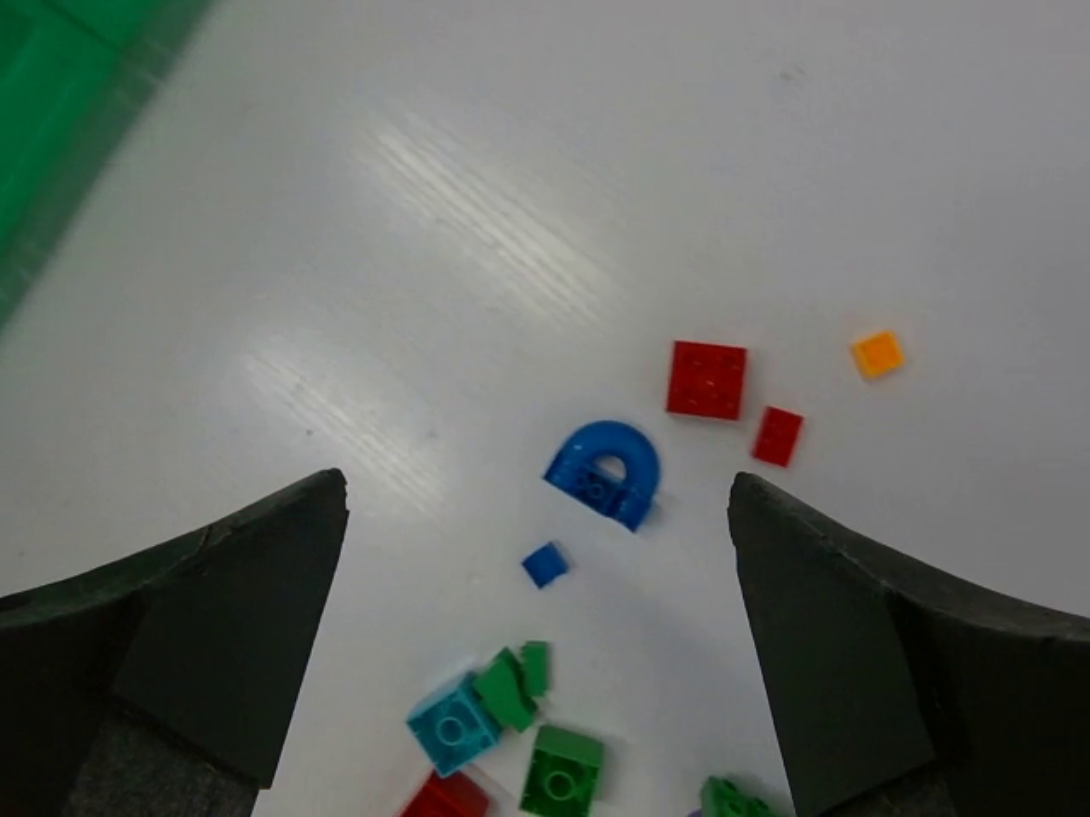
<question>If the wrist camera were aimed at the blue arch, which way should it pan to aim at the orange tile at x=877, y=353, left or right?</question>
<answer>Right.</answer>
<question>Pushing the orange tile at x=877, y=353 over toward the teal brick at x=452, y=724: right or left, camera view?</question>
<answer>Left.</answer>
<question>Which one could be packed into the other's tight-fitting case, the blue arch or the orange tile at x=877, y=353?</question>
<answer>The orange tile.</answer>
